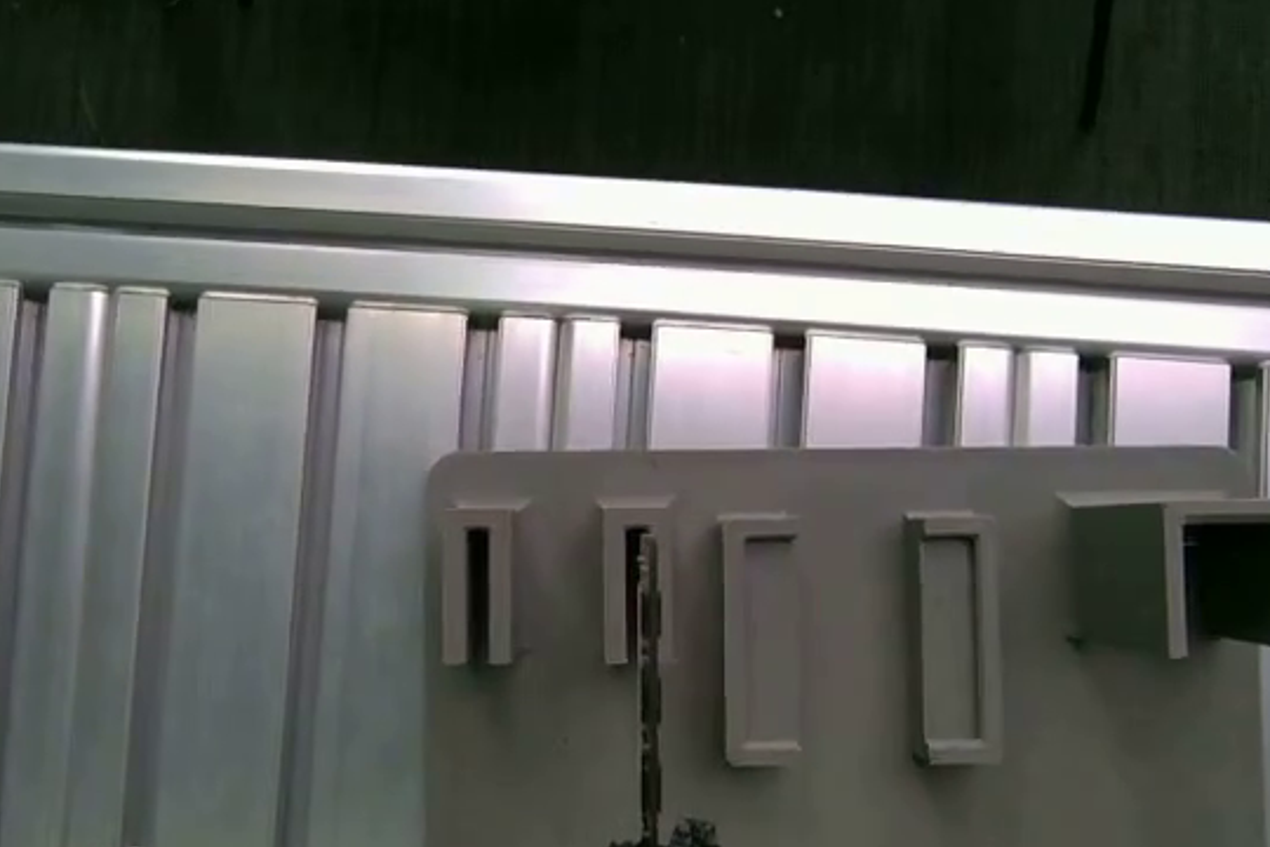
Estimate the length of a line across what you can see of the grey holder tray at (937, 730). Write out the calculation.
Physical span ≈ 20.6 cm
Opposite edges: (429, 742), (1259, 742)
Span in the image = 1259 - 429 = 830 px
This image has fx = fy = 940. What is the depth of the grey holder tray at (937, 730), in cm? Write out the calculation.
Depth = focal length · physical span / span in the image = 940 · 20.6 / 830 = 23.3 cm
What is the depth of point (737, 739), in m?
0.22
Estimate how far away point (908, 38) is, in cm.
103.7
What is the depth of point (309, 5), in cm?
105.3
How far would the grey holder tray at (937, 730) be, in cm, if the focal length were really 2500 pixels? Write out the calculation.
Depth = focal length · physical span / span in the image = 2500 · 20.6 / 830 = 62.0 cm
